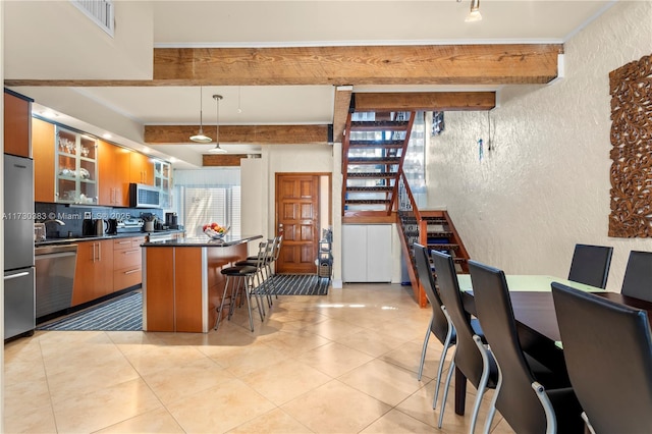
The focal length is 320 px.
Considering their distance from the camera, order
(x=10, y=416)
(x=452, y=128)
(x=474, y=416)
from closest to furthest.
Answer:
(x=474, y=416)
(x=10, y=416)
(x=452, y=128)

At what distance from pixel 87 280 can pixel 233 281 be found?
6.38 feet

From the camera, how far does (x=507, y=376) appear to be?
1243mm

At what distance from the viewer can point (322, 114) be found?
506cm

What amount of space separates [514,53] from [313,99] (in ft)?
7.91

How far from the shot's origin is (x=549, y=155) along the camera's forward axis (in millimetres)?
3148

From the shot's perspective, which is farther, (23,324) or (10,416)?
(23,324)

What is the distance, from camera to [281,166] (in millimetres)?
6742

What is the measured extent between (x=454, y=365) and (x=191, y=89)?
13.4ft

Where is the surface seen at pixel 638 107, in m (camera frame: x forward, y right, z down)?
(2.27, 2.23, -0.78)

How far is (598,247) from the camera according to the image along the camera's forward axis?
2.18 meters

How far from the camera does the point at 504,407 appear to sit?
1.28 m

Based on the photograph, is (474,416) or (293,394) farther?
(293,394)

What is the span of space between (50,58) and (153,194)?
374 centimetres

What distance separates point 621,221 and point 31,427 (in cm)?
414

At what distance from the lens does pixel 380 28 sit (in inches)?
108

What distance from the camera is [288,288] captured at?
5.39 metres

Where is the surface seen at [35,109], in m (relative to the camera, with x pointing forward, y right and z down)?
(3.63, -3.32, -1.23)

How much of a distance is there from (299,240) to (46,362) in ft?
15.0

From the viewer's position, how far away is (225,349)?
292cm

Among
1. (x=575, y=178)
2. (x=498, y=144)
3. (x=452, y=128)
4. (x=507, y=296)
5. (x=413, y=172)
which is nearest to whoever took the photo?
(x=507, y=296)

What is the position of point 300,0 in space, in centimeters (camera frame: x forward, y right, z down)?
(238, -19, -162)

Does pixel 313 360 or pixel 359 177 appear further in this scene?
pixel 359 177
